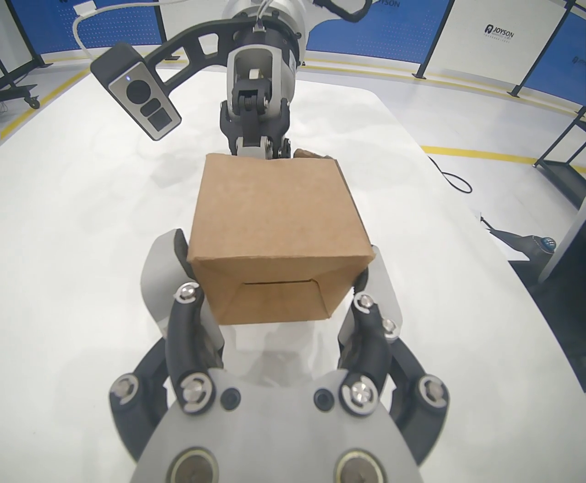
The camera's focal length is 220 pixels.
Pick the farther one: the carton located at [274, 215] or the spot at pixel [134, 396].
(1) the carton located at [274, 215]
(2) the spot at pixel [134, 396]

1

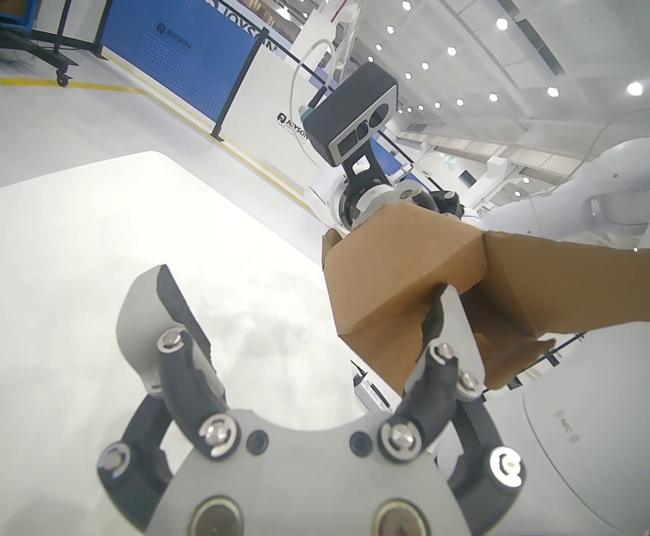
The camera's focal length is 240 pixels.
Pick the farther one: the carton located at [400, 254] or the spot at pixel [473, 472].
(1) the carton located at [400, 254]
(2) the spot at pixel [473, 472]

1

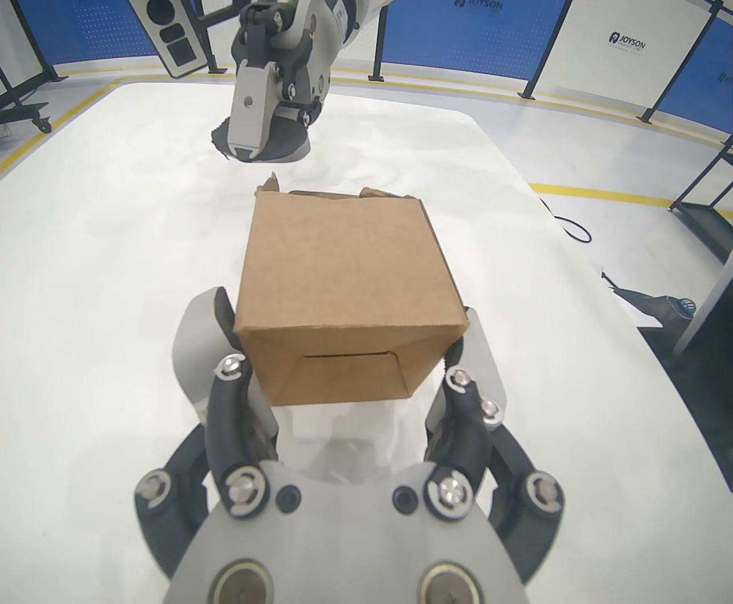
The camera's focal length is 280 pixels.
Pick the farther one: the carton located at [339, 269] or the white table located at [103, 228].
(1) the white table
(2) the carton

1

